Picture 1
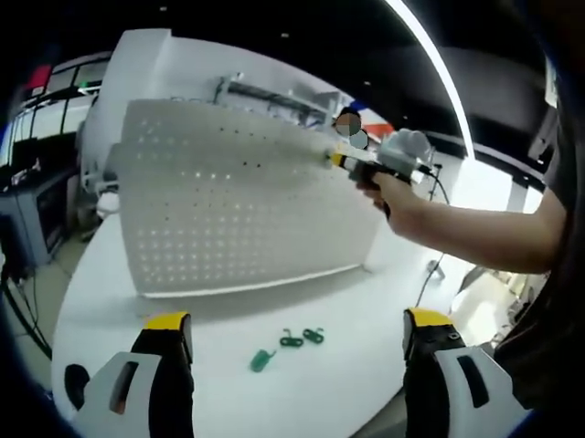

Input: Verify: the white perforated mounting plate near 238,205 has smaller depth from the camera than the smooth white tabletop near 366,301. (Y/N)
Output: Y
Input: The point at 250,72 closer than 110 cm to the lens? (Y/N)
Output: N
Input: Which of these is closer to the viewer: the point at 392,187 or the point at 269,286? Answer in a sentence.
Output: The point at 392,187 and the point at 269,286 differ in depth, and the closer of them is the point at 392,187.
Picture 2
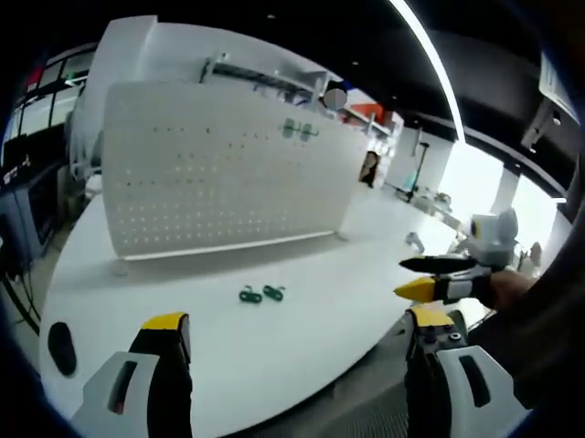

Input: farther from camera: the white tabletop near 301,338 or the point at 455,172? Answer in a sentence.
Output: For the white tabletop near 301,338 versus the point at 455,172, the deeper object is the point at 455,172.
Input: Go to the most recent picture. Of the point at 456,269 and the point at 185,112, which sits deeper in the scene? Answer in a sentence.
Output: Looking at the point at 456,269 and the point at 185,112, the one further back is the point at 185,112.
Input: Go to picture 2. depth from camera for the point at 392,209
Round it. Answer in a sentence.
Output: The camera sees the point at 392,209 at a depth of 133 cm.
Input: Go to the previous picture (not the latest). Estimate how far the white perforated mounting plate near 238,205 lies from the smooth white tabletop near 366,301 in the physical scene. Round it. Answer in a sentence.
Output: Measured in 3D, the distance from the smooth white tabletop near 366,301 to the white perforated mounting plate near 238,205 is 41 cm.
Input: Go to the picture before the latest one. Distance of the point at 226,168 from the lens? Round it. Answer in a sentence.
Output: The camera's distance to the point at 226,168 comes out to 30 cm.
